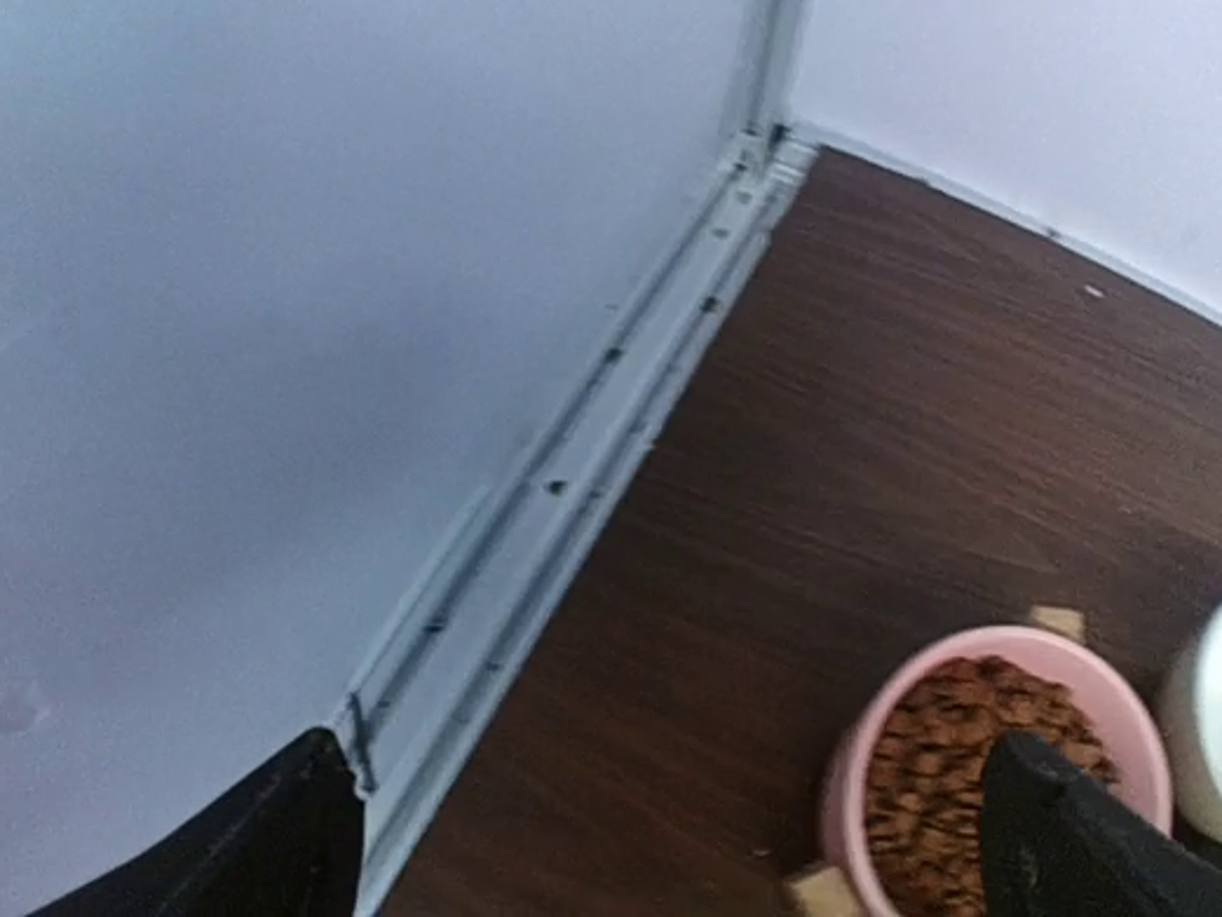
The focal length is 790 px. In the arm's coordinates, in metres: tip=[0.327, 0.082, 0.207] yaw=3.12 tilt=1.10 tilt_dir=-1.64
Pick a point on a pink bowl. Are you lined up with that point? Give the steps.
Pink bowl: at (1124, 728)
Where the gripper would land if it went straight down: (613, 865)
Offset right in the picture: about 0.183 m
Offset up in the picture: about 0.033 m
Picture right, in the arm's axes = (cos(yaw), sin(yaw)) = (cos(3.12), sin(3.12)) = (-1.000, 0.022)
Picture up, in the arm's axes = (-sin(yaw), cos(yaw)) = (-0.022, -1.000)
Move = offset right * picture right + offset up * picture up = 0.183 * (-1.000, 0.022) + 0.033 * (-0.022, -1.000) = (-0.184, -0.029) m
New position = tip + move = (0.327, 0.082) + (-0.184, -0.029) = (0.143, 0.053) m
Length of the move = sqrt((-0.184)^2 + (-0.029)^2) = 0.186 m
Lined up (within 0.02 m)? 0.186 >= 0.02, so no
